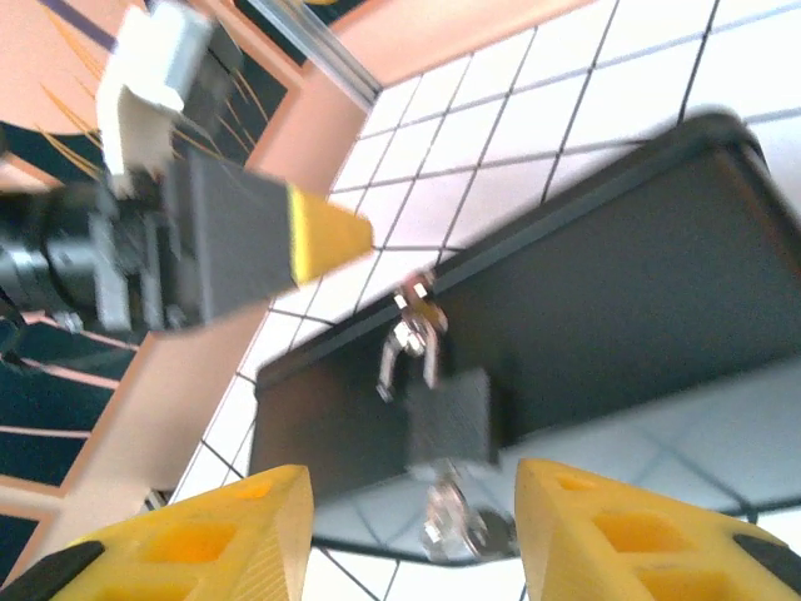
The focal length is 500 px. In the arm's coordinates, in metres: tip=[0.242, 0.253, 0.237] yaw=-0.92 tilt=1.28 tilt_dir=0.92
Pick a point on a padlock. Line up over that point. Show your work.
Padlock: pixel (447, 420)
Going straight down, the gripper lands at: (555, 547)
Offset right in the image: about -0.022 m
Offset up in the image: about 0.038 m
Image right, in the arm's axes = (cos(yaw), sin(yaw)) = (cos(-0.92), sin(-0.92)) = (0.606, -0.796)
Image up, in the arm's axes = (-sin(yaw), cos(yaw)) = (0.796, 0.606)
Move = offset right * image right + offset up * image up = -0.022 * (0.606, -0.796) + 0.038 * (0.796, 0.606) = (0.017, 0.041) m
New position = tip + move = (0.242, 0.253) + (0.017, 0.041) = (0.259, 0.294) m
Distance to move = sqrt(0.017^2 + 0.041^2) = 0.044 m
Already lined up (within 0.02 m)? 0.044 >= 0.02, so no
